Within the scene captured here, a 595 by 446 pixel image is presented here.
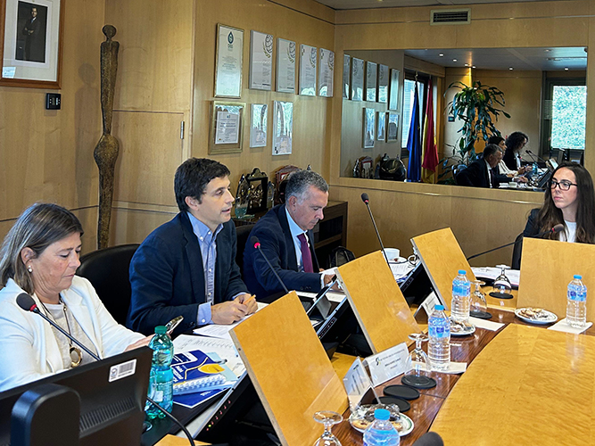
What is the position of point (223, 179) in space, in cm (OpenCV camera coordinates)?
(-29, -17, 275)

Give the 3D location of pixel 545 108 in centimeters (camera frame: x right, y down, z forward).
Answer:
(191, -88, 538)

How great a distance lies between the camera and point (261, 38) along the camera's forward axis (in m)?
4.75

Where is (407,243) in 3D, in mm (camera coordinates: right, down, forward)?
(934, 171, 5952)

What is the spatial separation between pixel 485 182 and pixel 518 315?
9.96 ft

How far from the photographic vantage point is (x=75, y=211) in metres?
4.08

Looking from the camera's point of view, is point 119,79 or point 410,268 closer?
point 410,268

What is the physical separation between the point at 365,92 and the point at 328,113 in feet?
1.21

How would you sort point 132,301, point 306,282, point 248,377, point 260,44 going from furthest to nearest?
point 260,44 > point 306,282 > point 132,301 > point 248,377

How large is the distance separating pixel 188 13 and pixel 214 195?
1.77m

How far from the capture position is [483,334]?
97.8 inches

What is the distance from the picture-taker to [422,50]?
5777 mm

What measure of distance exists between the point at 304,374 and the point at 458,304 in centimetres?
124

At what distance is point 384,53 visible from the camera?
5952 mm

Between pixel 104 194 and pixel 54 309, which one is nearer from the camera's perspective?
pixel 54 309

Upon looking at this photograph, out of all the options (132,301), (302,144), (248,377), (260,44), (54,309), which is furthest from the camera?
(302,144)

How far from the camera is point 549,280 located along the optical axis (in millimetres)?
2882

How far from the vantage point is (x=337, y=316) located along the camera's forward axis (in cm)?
206

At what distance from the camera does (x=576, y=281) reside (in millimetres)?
2710

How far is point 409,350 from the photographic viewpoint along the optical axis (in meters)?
2.26

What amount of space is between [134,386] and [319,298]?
104cm

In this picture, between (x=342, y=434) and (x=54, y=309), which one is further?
(x=54, y=309)

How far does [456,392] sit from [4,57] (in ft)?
9.04
